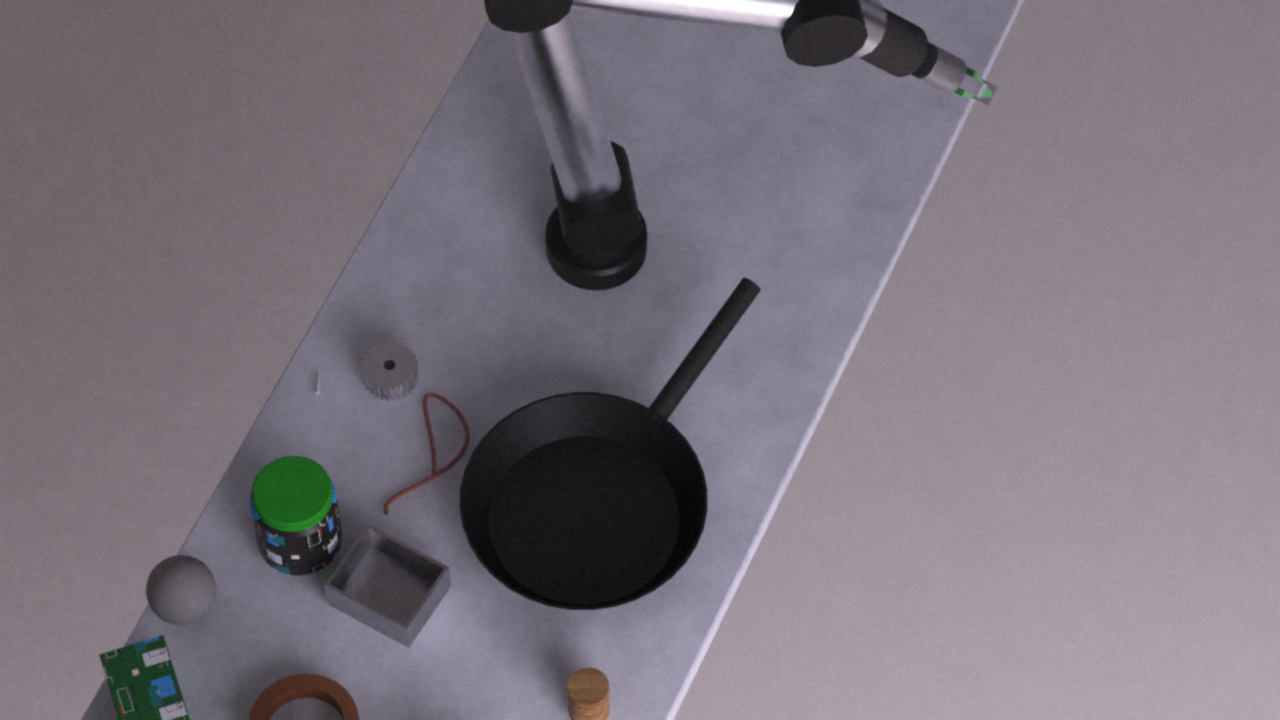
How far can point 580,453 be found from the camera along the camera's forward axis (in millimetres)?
3488

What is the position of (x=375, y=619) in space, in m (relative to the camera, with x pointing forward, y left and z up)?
(3.371, 0.252, -0.247)

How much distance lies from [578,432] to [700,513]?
163 mm

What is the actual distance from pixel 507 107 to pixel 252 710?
0.741 metres

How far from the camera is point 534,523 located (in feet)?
11.312

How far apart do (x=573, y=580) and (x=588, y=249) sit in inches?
13.52

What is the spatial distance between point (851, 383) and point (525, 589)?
937 millimetres

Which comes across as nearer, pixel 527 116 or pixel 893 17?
pixel 893 17

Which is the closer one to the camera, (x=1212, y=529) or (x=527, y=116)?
(x=527, y=116)

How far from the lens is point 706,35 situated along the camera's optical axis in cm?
375.4

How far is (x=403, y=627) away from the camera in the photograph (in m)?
3.349

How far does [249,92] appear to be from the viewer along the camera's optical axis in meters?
4.453

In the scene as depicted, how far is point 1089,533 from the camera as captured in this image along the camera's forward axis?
13.576 ft

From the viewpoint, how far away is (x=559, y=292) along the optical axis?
11.773ft

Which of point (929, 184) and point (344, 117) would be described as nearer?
point (929, 184)

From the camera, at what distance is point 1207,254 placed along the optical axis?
4337mm

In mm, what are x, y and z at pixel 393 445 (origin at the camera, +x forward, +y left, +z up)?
(3496, 243, -84)
